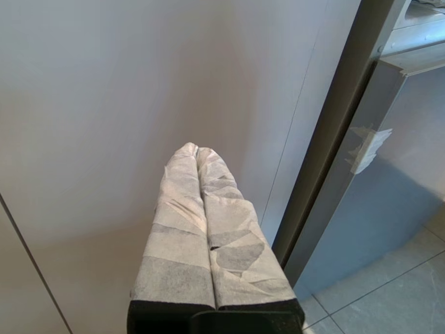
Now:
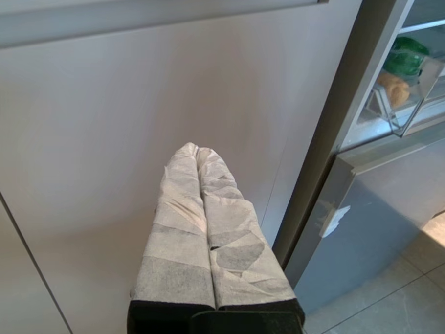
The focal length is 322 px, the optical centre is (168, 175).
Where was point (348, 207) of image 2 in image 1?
[389, 131]
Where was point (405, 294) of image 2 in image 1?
[432, 267]
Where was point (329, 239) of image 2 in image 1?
[362, 179]
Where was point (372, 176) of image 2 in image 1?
[424, 85]
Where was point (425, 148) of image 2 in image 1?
out of view
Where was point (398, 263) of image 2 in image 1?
[421, 235]
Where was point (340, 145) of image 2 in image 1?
[382, 48]
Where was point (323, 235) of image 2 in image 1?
[356, 172]
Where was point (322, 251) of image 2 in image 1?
[352, 196]
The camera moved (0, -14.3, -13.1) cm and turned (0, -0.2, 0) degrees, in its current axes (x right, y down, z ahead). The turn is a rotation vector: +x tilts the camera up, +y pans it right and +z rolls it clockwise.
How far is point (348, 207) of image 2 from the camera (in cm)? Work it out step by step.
In image 1: (389, 131)
Lens distortion: small
Without the rotation = (389, 131) rotated by (0, 0.2, 0) degrees = (391, 131)
Shift in y = 131 - 207 = -76 px
Pixels from centre = 131 - 175 = -44 px
Depth = (focal length * move down - pixels from centre * move ahead) / shift = (322 * (-14.3) - (-44) * (-13.1)) / (-76) = (-4604.6 - 576.4) / (-76) = -5181 / (-76) = 68.2 cm
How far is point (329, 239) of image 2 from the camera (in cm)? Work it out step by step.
In image 1: (362, 179)
Lens distortion: small
Without the rotation = (362, 179) rotated by (0, 0.2, 0) degrees = (364, 179)
Shift in y = 179 - 239 = -60 px
Pixels from centre = 179 - 175 = 4 px
Depth = (focal length * move down - pixels from centre * move ahead) / shift = (322 * (-14.3) - 4 * (-13.1)) / (-60) = (-4604.6 - (-52.4)) / (-60) = -4552.2 / (-60) = 75.9 cm
